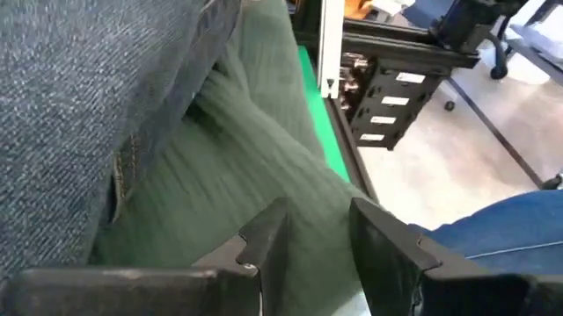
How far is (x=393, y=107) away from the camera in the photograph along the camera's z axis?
47.7 centimetres

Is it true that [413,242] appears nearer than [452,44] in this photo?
Yes

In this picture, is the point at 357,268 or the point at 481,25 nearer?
the point at 357,268

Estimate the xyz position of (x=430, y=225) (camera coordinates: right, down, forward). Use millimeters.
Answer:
(690, 303, 1331)

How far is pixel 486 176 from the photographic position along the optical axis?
5.367 ft

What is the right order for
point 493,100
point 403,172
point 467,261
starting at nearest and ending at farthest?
point 467,261 → point 403,172 → point 493,100

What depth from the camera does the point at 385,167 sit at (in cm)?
151.9

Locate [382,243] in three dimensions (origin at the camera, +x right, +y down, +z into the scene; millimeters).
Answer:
(25, 21, 73)

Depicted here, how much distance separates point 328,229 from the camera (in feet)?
0.325

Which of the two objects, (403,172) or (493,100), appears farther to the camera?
(493,100)

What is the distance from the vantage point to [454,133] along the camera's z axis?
1.841 m

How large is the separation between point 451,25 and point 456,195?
1.312m

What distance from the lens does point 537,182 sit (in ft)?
5.479

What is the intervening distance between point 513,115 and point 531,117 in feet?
0.578

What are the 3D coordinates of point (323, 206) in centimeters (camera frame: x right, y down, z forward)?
(1.4, 1.6, 10.2)

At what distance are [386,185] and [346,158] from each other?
126.0 centimetres

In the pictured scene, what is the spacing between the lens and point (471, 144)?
5.930 ft

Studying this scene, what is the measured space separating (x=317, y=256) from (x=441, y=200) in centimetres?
157.0

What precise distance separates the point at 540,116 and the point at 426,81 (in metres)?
2.519

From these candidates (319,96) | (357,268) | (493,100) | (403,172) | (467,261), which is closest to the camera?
(467,261)

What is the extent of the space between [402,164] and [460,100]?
3.328 ft

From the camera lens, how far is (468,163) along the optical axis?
168.0cm

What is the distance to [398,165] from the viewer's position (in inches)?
60.96
